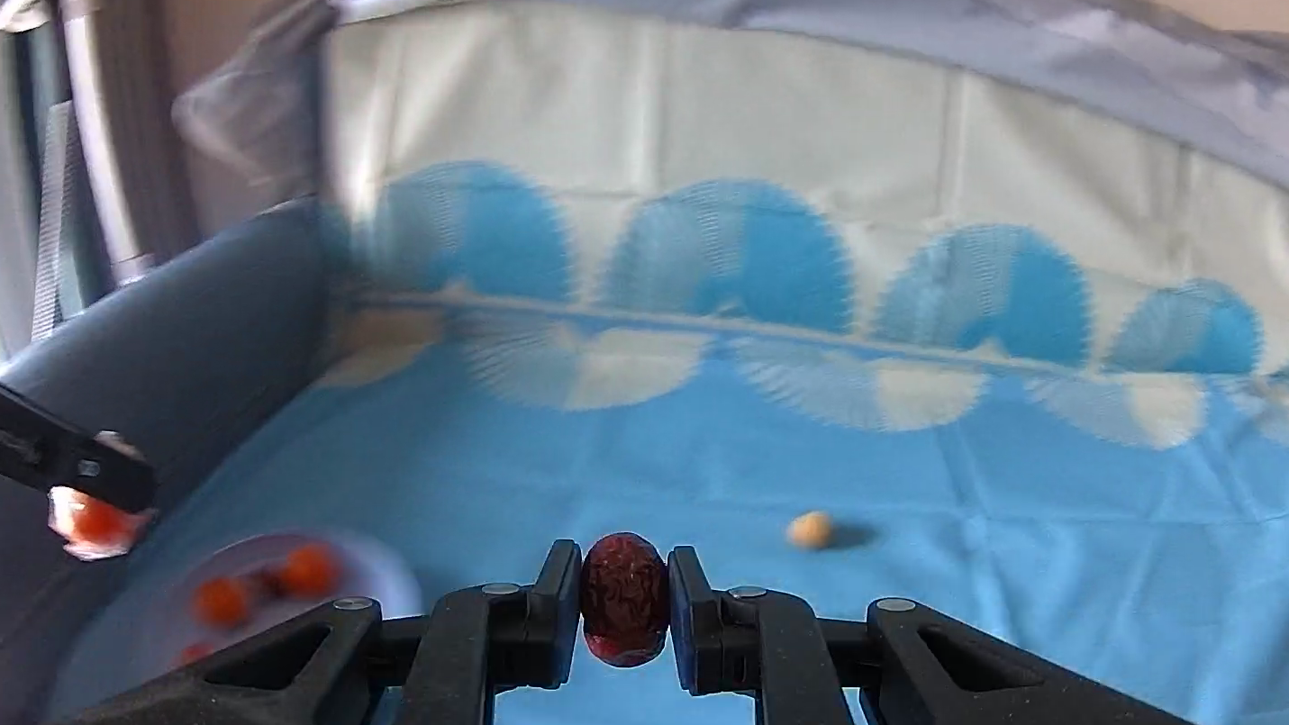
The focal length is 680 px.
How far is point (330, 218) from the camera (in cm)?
75.0
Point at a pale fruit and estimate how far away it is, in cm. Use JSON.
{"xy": [812, 527], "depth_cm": 46.6}
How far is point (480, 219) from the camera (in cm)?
72.4
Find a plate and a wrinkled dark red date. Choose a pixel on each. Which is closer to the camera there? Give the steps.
Plate: at (380, 566), depth ~ 43.2 cm
Wrinkled dark red date: at (626, 595), depth ~ 12.6 cm
Comparison: 12.6 < 43.2
Answer: wrinkled dark red date
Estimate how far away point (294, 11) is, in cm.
64.7
